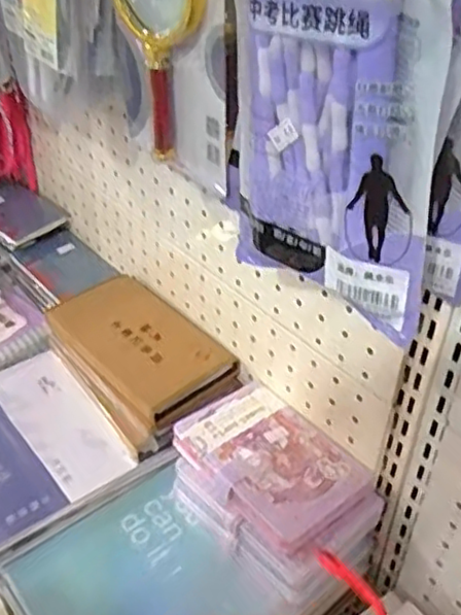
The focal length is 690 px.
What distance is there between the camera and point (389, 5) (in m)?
0.289

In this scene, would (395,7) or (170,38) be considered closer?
(395,7)

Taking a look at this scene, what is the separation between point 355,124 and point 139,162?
381mm

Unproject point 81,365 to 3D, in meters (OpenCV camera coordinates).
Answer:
(-0.143, 0.054, 0.673)

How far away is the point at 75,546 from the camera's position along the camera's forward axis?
603mm

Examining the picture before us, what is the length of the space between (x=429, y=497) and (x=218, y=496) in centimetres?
16.3

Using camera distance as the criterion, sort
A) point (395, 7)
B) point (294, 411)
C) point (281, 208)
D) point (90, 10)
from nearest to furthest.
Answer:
point (395, 7) → point (281, 208) → point (90, 10) → point (294, 411)

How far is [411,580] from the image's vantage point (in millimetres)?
590

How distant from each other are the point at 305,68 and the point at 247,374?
0.382 metres

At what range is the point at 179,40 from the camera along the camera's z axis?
424mm

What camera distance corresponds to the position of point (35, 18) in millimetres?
517

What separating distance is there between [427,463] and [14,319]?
0.456m

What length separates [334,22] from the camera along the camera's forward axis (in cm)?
30.6

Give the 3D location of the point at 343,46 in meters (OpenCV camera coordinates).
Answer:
(0.053, -0.121, 0.309)

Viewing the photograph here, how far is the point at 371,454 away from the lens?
0.572 m

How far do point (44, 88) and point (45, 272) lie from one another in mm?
342

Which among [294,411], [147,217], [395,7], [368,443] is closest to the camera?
[395,7]

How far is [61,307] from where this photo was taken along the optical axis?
70.8cm

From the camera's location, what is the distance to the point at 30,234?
2.688 feet

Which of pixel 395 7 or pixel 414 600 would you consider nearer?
pixel 395 7

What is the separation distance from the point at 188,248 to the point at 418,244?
0.348m

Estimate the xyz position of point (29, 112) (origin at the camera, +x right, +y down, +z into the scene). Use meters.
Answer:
(-0.236, -0.228, 0.793)
